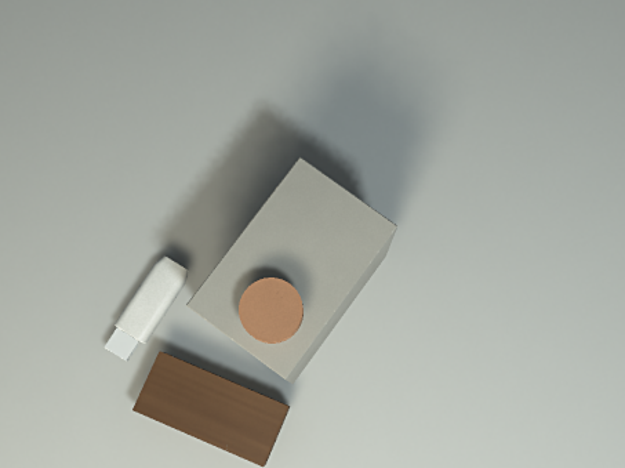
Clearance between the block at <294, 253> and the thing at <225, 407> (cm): 1.0
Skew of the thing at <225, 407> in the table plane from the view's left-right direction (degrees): 23
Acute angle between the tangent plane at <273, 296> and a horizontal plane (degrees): 0
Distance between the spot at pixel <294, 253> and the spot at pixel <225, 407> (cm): 9.2
